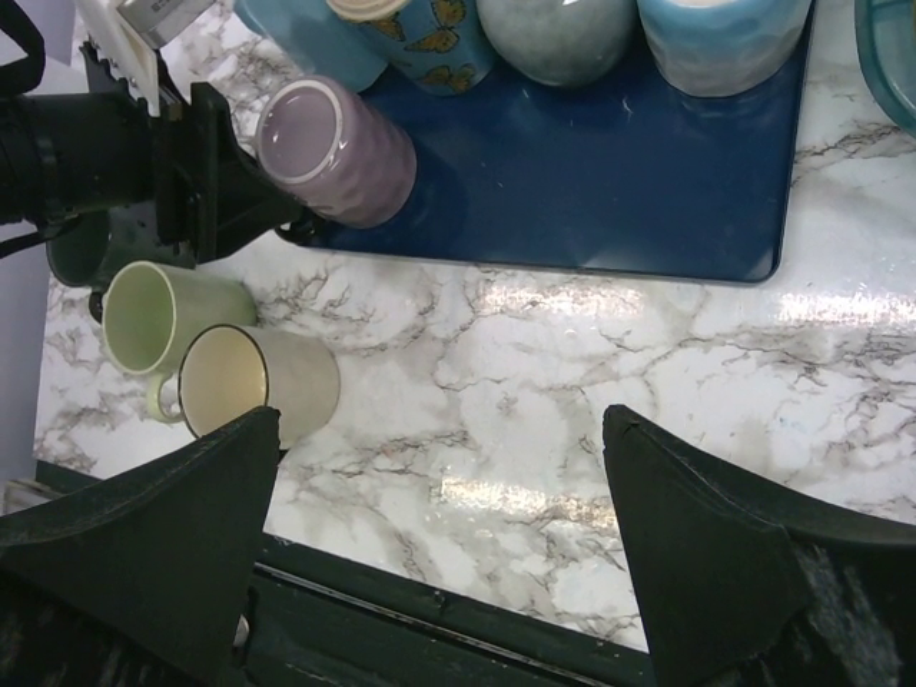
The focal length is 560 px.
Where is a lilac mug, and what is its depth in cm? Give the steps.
Position in the image: (329, 149)
Edge pixels: (268, 104), (404, 202)
Apparent size = √((404 − 268)² + (202 − 104)²) = 168 px
Physical size ≈ 11.4 cm
Depth = focal length × physical size / apparent size = 560 × 11.4 / 168 = 38.0 cm
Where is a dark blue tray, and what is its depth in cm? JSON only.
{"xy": [619, 175], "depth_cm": 36.8}
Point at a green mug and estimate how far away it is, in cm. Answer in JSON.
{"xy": [161, 307], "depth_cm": 47.8}
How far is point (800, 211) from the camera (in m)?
0.324
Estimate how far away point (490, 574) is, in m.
0.396
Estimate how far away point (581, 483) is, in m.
0.372
